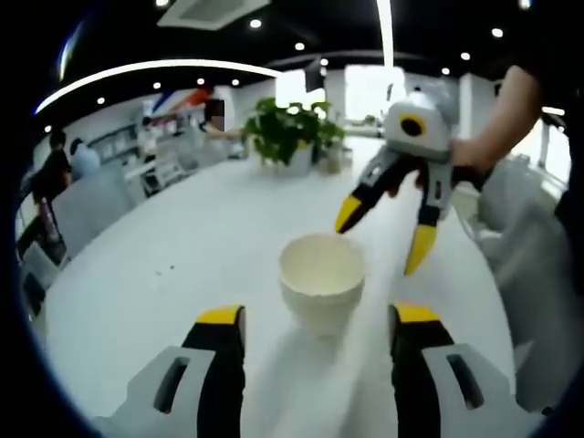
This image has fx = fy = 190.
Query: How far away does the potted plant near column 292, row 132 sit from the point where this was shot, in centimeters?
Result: 57.9 cm or so.
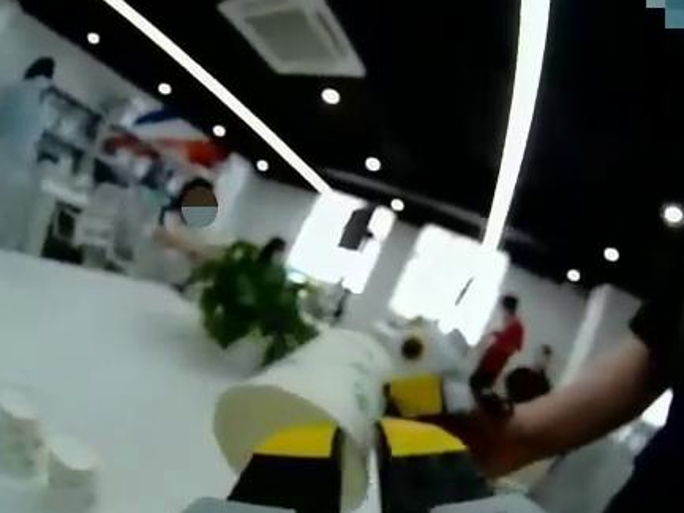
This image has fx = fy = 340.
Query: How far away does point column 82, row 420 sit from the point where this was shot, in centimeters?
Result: 32.2 cm or so.
